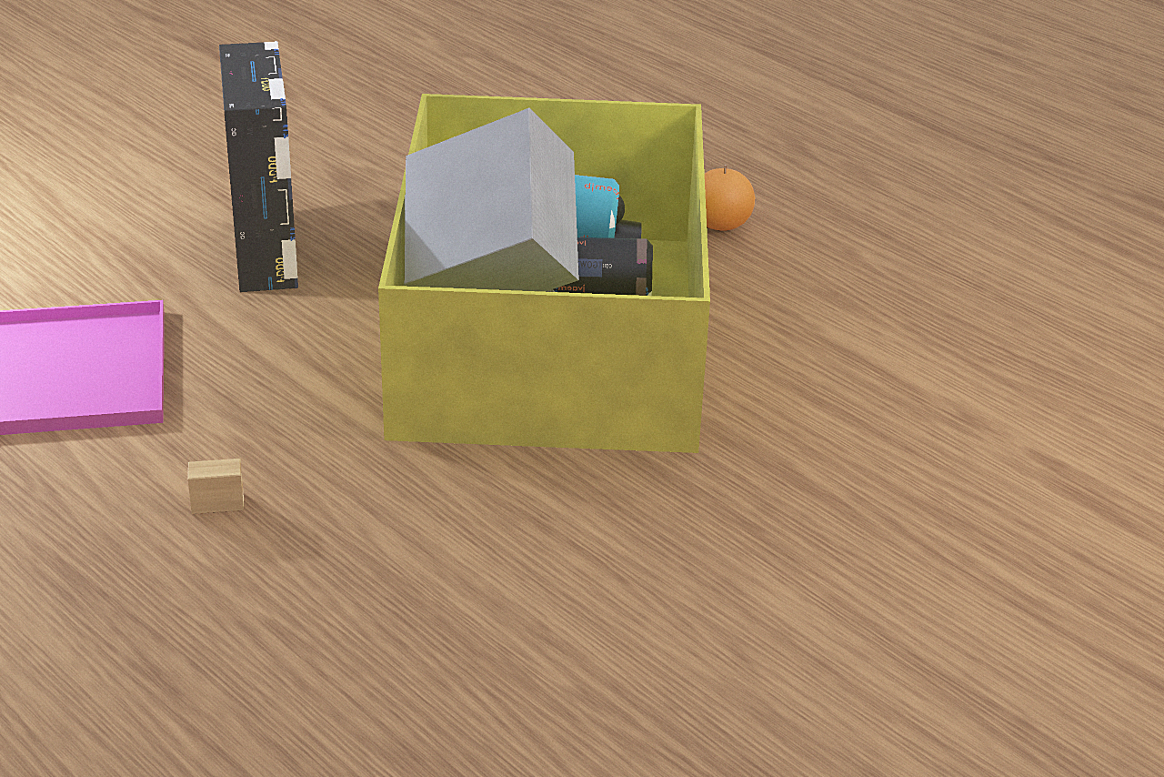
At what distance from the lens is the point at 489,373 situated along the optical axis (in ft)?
5.880

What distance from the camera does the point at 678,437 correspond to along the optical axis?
1.827 meters

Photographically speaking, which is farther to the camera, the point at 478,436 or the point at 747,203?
the point at 747,203

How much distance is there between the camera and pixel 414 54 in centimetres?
255.3

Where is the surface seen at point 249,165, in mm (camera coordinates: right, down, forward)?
(-339, -228, 1969)

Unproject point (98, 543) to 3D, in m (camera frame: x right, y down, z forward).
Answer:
(-0.426, 0.137, 1.701)

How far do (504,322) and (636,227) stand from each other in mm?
336

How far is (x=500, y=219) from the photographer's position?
5.855 ft

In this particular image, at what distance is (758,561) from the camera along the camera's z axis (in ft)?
5.596

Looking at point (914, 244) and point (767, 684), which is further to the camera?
point (914, 244)

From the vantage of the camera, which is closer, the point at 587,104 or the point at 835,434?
the point at 835,434

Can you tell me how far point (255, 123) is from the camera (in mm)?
1944

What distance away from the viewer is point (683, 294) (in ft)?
6.783

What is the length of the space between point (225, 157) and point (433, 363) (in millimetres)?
639

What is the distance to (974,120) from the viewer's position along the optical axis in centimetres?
243.7

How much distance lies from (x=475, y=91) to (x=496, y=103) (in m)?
0.405

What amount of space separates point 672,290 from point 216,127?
0.653 meters

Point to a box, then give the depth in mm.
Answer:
[259,166], 1972 mm
